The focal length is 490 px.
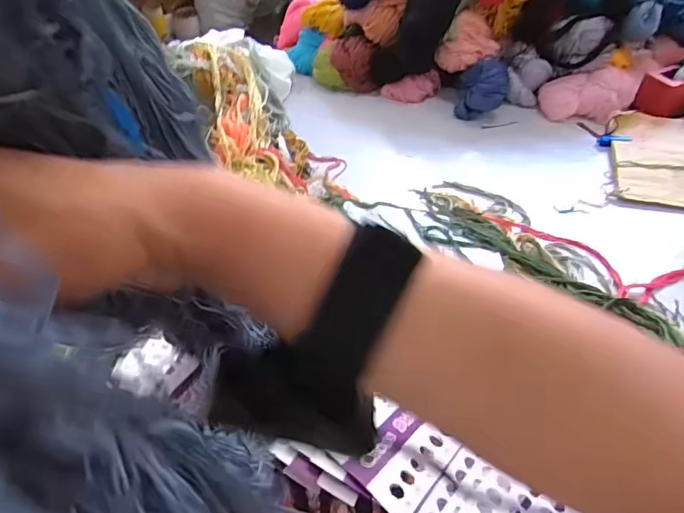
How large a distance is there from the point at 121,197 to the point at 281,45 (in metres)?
1.070

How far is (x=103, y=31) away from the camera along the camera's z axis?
0.159 meters

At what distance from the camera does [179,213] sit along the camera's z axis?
0.499ft

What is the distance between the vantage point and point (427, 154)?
0.828m

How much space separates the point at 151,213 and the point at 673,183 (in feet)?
2.672

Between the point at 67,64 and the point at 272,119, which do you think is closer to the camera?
the point at 67,64

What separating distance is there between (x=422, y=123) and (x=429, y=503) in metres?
0.674

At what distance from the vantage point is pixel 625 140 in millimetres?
794

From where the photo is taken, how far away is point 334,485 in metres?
0.372

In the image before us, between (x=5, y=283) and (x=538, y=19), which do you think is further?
(x=538, y=19)

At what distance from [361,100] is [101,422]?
896 millimetres

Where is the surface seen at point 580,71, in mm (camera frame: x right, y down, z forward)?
(413, -320, 855)

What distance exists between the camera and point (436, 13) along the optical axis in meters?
0.842

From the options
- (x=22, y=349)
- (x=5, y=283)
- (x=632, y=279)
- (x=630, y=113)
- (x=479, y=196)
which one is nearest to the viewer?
(x=22, y=349)

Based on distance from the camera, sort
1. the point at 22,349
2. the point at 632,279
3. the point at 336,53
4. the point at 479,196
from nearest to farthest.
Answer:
the point at 22,349 < the point at 632,279 < the point at 479,196 < the point at 336,53

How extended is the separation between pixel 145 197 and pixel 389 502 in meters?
0.294

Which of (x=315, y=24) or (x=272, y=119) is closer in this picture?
(x=272, y=119)

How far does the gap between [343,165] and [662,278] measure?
1.526ft

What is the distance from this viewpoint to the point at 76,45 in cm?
15.5

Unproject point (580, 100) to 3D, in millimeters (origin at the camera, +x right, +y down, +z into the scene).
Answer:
(413, -271, 855)

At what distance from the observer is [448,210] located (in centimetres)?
68.3

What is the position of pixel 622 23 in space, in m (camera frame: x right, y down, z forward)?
(0.472, -0.392, 0.831)

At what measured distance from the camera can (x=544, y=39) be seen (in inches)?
34.02
